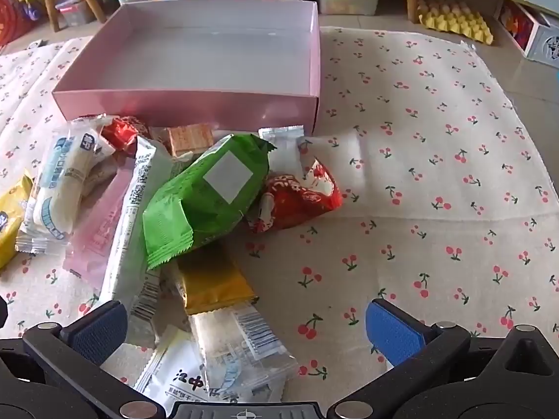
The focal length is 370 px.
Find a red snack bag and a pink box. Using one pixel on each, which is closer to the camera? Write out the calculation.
Red snack bag: at (288, 202), depth ~ 23.8 cm
Pink box: at (225, 63), depth ~ 36.7 cm
Comparison: 23.8 < 36.7
Answer: red snack bag
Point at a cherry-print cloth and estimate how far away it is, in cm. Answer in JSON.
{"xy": [449, 224], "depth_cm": 24.6}
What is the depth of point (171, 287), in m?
0.226
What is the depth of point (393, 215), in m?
0.254
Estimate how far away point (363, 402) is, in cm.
5.8
